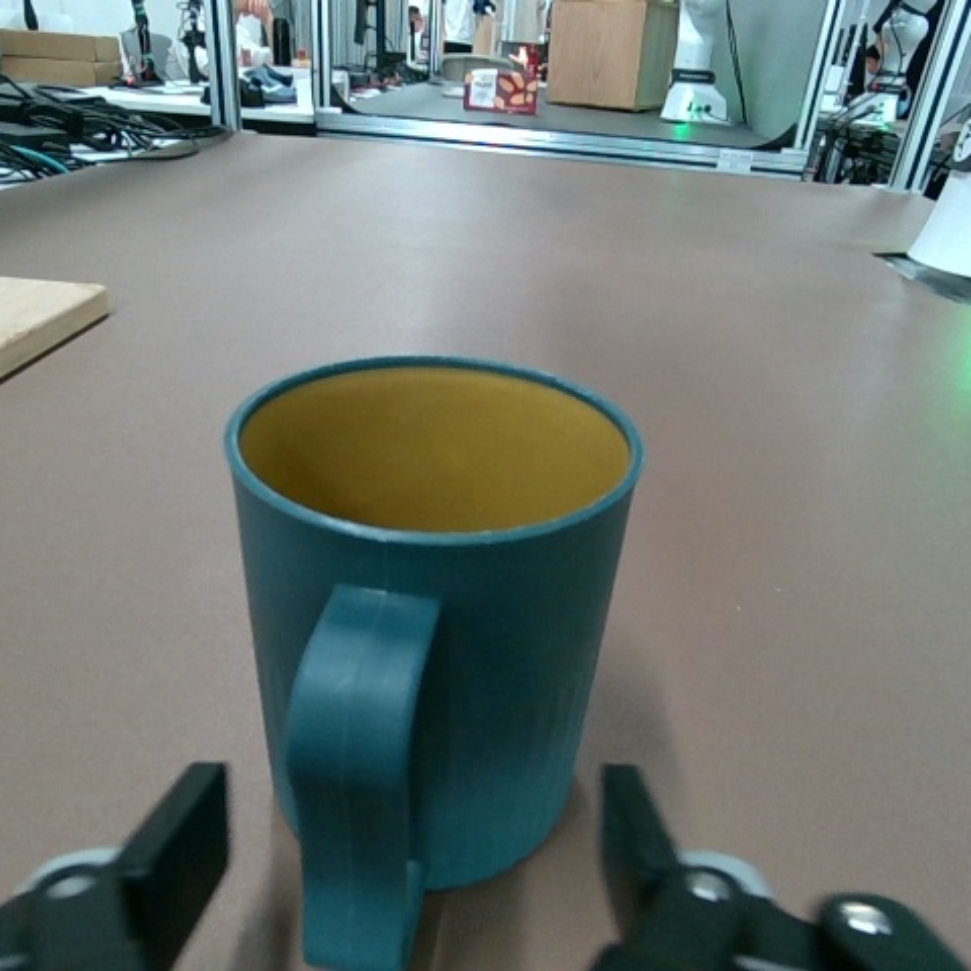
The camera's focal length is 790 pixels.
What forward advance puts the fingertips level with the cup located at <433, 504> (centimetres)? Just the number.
4.0
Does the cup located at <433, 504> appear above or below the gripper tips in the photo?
above
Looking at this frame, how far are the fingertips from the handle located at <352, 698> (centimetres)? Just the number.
5.9
